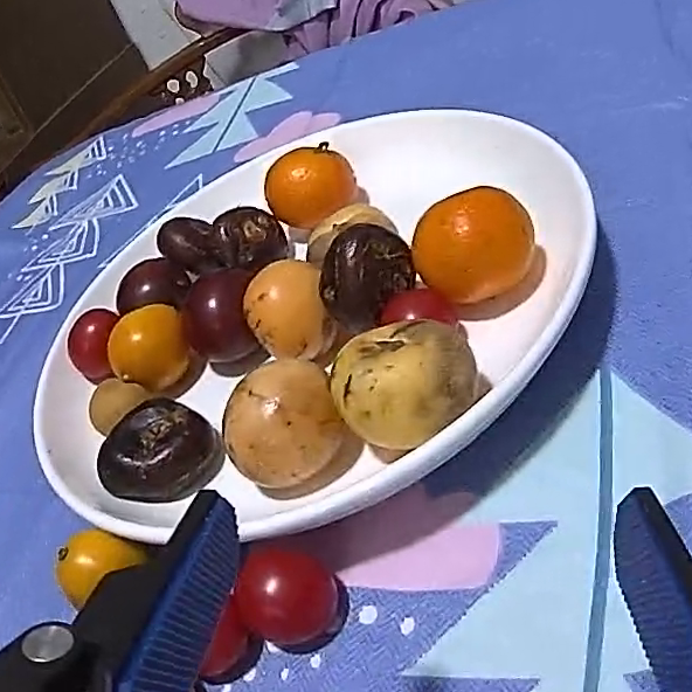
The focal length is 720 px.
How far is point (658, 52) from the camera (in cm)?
40.8
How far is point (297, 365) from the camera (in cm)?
23.5
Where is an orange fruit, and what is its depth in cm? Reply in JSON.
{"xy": [472, 246], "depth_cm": 25.6}
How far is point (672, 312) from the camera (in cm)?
25.7
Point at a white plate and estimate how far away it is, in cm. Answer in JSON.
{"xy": [408, 156], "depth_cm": 36.6}
